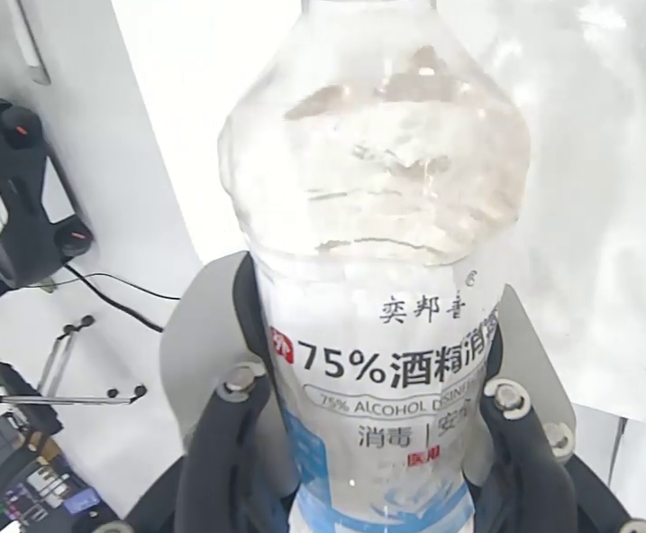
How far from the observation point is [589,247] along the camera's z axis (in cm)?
14.4

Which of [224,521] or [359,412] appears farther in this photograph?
[359,412]

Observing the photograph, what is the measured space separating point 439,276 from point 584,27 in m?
0.10

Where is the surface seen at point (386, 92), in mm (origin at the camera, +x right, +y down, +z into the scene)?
(11, -30, 74)

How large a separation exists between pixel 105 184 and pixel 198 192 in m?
1.53

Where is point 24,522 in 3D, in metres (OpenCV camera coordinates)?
(-2.887, 2.457, 4.209)

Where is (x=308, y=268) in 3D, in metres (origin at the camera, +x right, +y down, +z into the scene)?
(-0.003, 0.000, 0.082)

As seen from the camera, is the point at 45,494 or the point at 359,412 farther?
the point at 45,494

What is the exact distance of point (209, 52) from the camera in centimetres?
21.4

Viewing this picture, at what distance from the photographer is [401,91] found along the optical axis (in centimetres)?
7.4

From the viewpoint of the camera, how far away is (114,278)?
1.92 m

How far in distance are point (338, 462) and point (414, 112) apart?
7.9 centimetres

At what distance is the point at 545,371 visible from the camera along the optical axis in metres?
0.10

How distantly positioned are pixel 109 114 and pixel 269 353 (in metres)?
1.53

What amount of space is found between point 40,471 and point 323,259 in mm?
5611

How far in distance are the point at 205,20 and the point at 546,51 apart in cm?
15.2

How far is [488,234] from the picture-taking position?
8.0 centimetres

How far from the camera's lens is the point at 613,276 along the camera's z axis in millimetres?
143

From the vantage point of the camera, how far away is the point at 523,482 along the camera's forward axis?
2.76 inches

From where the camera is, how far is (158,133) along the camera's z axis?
267mm

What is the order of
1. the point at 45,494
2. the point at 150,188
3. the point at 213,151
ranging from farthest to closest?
the point at 45,494 → the point at 150,188 → the point at 213,151

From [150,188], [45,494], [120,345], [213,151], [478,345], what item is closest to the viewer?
[478,345]
